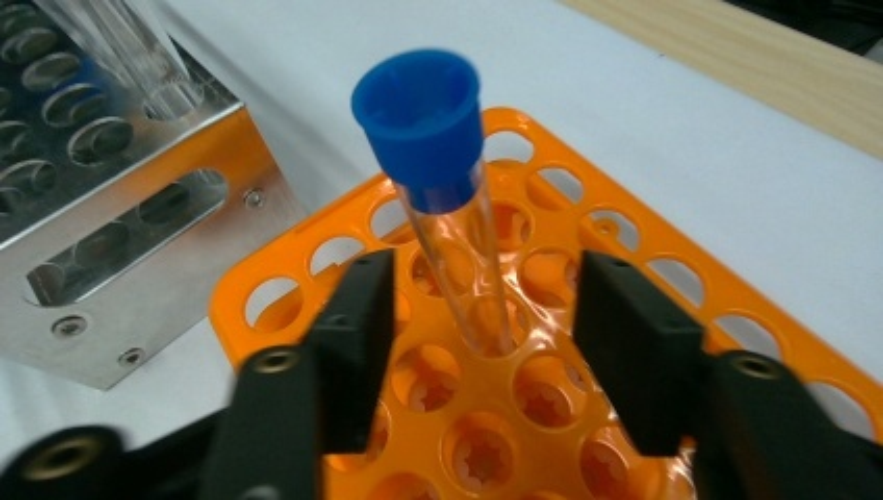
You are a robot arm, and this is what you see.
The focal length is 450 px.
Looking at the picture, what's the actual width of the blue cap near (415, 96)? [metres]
0.014m
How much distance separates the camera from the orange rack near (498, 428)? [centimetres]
11.0cm
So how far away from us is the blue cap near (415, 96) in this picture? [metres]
0.058m
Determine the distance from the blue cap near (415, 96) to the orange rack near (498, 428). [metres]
0.083m
